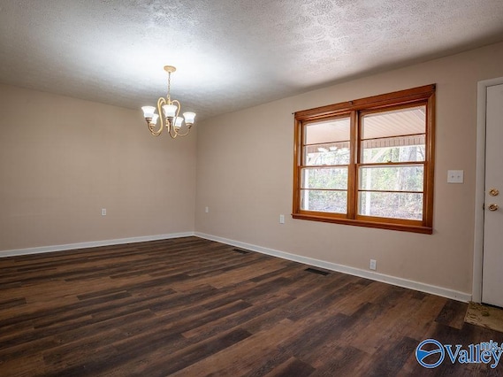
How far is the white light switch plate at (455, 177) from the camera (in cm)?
292.5
